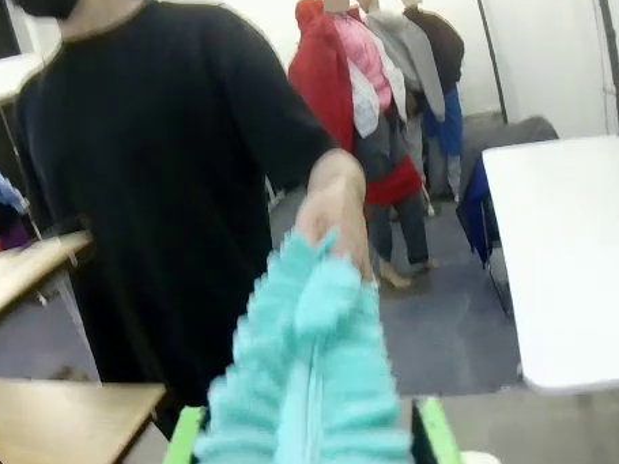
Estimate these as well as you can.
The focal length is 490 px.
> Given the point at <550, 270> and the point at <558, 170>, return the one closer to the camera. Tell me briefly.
The point at <550, 270> is closer.
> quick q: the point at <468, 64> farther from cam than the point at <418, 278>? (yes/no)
yes
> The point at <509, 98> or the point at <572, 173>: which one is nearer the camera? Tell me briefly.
That's the point at <572, 173>.
